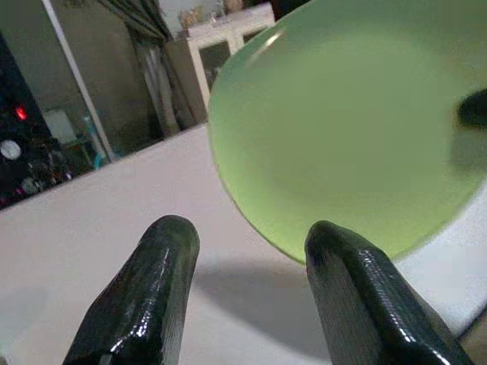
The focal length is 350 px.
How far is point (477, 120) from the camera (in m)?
0.195
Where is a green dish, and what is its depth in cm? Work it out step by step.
Pixel: (333, 128)
Opposite edges: (210, 130), (469, 130)
Size in the image = 469 − 210 = 259 px
True size ≈ 16.4 cm
Distance = focal length × true size ÷ size in the image = 350 × 16.4 ÷ 259 = 22.2 cm
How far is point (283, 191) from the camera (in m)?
0.243
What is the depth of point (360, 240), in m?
0.081
